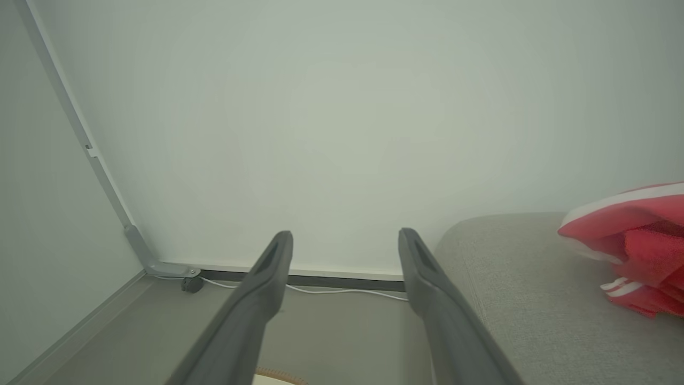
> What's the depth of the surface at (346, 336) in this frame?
Close to 0.700m.
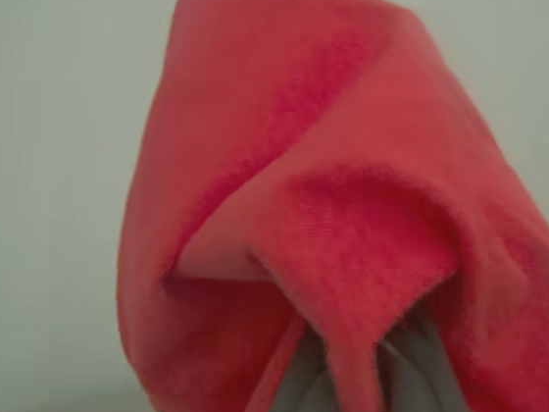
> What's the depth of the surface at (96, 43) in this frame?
Close to 0.396m.
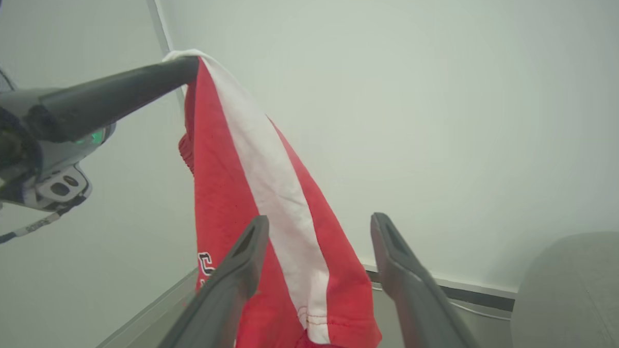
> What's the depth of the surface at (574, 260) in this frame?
Close to 0.341m.
